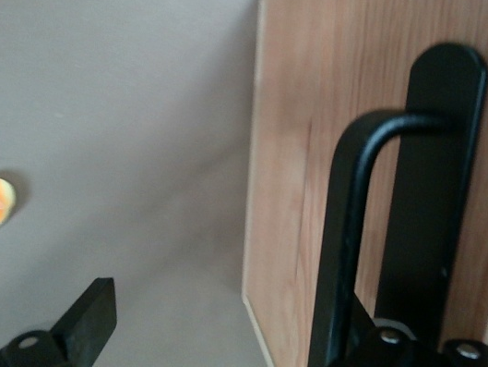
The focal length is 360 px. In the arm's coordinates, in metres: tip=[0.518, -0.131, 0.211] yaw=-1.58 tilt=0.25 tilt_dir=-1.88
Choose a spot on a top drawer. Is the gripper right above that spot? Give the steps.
Top drawer: at (315, 154)
Going straight down, the gripper lands at: (183, 156)
Gap right in the picture ≈ 0.073 m
Gap up in the picture ≈ 0.033 m
Picture right, in the arm's axes = (cos(yaw), sin(yaw)) = (cos(-1.58), sin(-1.58)) = (-0.009, -1.000)
Picture up, in the arm's axes = (-sin(yaw), cos(yaw)) = (1.000, -0.009)
Move = gap right × picture right + gap up × picture up = 0.073 × (-0.009, -1.000) + 0.033 × (1.000, -0.009) = (0.032, -0.073) m
New position = tip + move = (0.518, -0.131) + (0.032, -0.073) = (0.550, -0.204) m
Distance to move = √(0.032² + (-0.073)²) = 0.080 m
Lined up (within 0.02 m)? 0.080 ≥ 0.02, so no
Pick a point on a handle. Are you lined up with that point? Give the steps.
Handle: at (358, 201)
Going straight down, the gripper lands at: (183, 156)
Gap right in the picture ≈ 0.032 m
Gap up in the picture ≈ 0.050 m (measured parallel to the ground, though from here the point appears below the landing spot)
Picture right, in the arm's axes = (cos(yaw), sin(yaw)) = (cos(-1.58), sin(-1.58)) = (-0.009, -1.000)
Picture up, in the arm's axes = (-sin(yaw), cos(yaw)) = (1.000, -0.009)
Move = gap right × picture right + gap up × picture up = 0.032 × (-0.009, -1.000) + 0.050 × (1.000, -0.009) = (0.050, -0.032) m
New position = tip + move = (0.518, -0.131) + (0.050, -0.032) = (0.568, -0.163) m
Distance to move = √(0.050² + (-0.032)²) = 0.059 m
Lined up (within 0.02 m)? 0.059 ≥ 0.02, so no
